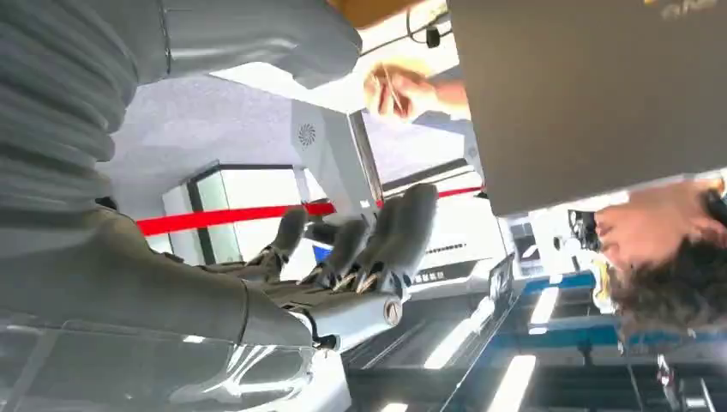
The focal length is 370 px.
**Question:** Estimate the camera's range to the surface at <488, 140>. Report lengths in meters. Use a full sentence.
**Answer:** In this image, the depth of the surface at <488, 140> is roughly 0.32 metres.

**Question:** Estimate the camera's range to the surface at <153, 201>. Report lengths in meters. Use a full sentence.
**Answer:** In this image, the depth of the surface at <153, 201> is roughly 3.83 metres.

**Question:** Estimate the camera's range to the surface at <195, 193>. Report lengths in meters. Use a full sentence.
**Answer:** In this image, the depth of the surface at <195, 193> is roughly 3.59 metres.

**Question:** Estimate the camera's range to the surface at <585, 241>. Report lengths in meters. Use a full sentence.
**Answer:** In this image, the depth of the surface at <585, 241> is roughly 1.81 metres.

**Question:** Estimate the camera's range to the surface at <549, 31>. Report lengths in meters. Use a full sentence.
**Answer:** In this image, the depth of the surface at <549, 31> is roughly 0.31 metres.

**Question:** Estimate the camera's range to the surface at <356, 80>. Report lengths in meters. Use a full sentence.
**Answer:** In this image, the depth of the surface at <356, 80> is roughly 0.57 metres.

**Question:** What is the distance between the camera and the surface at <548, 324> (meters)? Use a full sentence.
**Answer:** The camera sees the surface at <548, 324> at a depth of 4.07 metres.

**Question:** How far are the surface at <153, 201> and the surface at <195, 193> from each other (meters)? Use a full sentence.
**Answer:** The direct distance between the surface at <153, 201> and the surface at <195, 193> works out to 0.60 metres.

